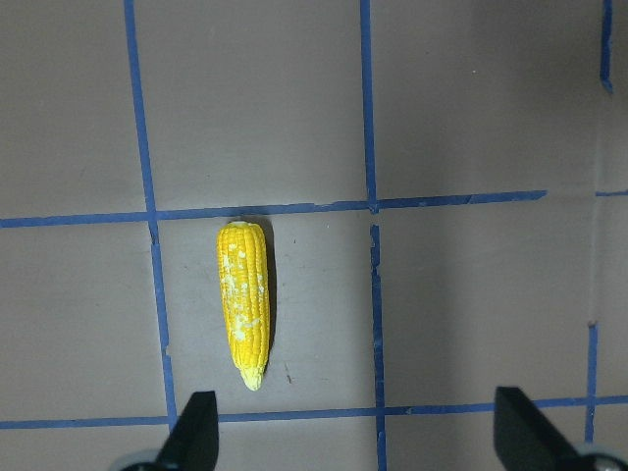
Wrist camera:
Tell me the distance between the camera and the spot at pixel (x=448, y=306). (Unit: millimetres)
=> Depth: 498 mm.
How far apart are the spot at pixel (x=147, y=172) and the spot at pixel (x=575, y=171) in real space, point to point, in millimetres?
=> It comes to 448 mm.
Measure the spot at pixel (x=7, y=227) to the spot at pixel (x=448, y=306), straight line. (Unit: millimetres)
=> Looks like 485 mm.
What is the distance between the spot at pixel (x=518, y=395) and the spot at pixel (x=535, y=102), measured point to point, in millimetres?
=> Around 412 mm, point to point.
